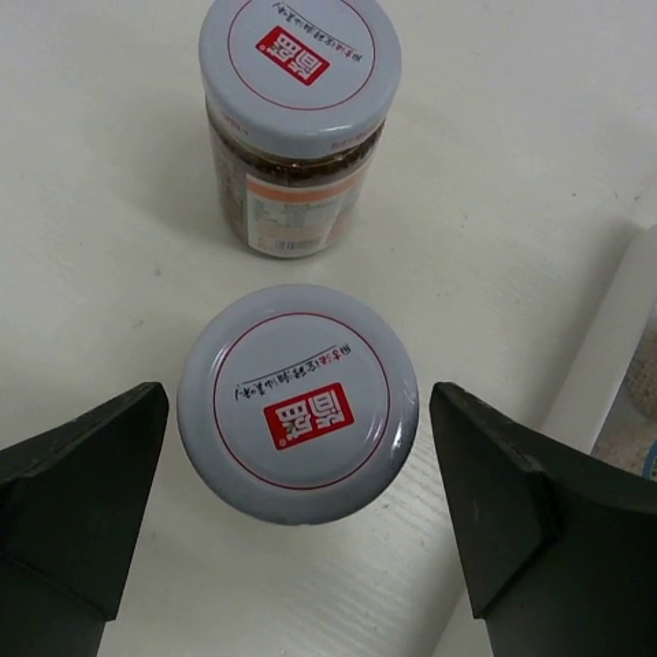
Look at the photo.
Depth-wise, along the approach, the squat red-labelled jar located at (x=300, y=74) lies in front of the fingers by 7.6 cm.
Measured sideways from the fingers, the position of the squat red-labelled jar located at (x=300, y=74) is 0.1 cm to the right.
The gap from the gripper tips to the grey-lidded jar located at (x=297, y=396) is around 1.6 cm.
